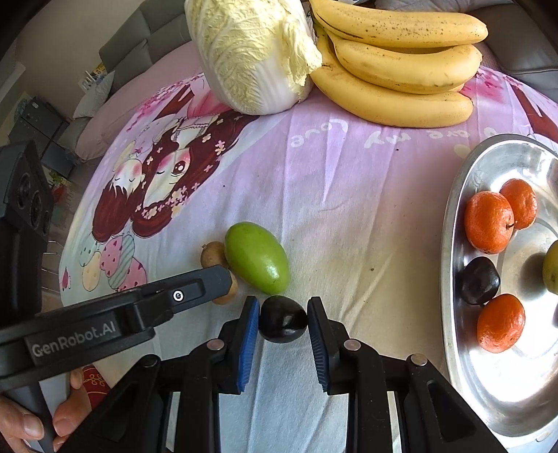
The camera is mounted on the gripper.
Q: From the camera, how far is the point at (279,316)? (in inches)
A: It's roughly 4.3 inches from the lens.
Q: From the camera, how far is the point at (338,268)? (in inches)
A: It's roughly 5.5 inches from the lens.
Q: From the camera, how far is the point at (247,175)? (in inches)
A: It's roughly 7.9 inches from the lens.
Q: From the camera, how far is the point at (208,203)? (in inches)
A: It's roughly 8.0 inches from the lens.
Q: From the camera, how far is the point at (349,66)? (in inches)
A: It's roughly 5.7 inches from the lens.
